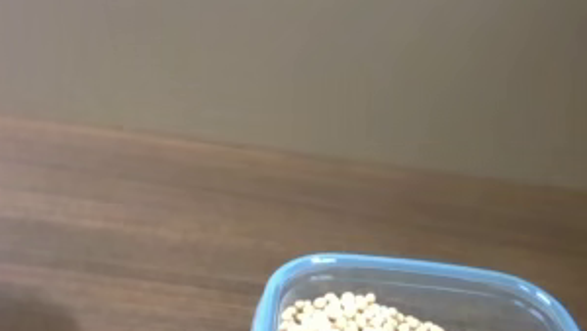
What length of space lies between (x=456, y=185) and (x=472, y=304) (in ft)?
0.952

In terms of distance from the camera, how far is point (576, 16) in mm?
565

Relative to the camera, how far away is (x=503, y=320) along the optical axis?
1.103ft

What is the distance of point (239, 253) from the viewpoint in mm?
465

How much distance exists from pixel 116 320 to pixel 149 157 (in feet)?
0.742

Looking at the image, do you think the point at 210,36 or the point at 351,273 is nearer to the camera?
the point at 351,273

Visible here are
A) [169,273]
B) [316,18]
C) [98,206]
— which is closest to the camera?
[169,273]

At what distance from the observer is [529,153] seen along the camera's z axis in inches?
24.68

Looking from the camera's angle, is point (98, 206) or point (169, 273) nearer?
point (169, 273)

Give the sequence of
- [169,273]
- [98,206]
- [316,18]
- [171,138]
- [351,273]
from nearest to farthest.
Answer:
[351,273], [169,273], [98,206], [316,18], [171,138]

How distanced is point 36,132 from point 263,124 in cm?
20.5

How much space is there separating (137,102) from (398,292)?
0.373 m

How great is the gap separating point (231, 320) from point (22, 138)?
304mm

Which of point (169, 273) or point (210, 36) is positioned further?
point (210, 36)

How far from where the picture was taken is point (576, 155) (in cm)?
62.4

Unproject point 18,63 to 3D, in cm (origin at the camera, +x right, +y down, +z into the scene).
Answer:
(-25.0, -9.3, 61.6)

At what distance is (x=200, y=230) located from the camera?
0.488 meters

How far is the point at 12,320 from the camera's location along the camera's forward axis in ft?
1.239

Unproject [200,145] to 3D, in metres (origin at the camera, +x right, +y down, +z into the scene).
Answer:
(-0.087, -0.018, 0.624)

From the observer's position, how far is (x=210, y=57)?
1.978ft

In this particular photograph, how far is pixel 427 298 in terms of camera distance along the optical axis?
34.1 centimetres

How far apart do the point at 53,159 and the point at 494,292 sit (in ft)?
1.285

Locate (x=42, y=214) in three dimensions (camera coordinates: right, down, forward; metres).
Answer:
(-0.180, 0.036, 0.483)
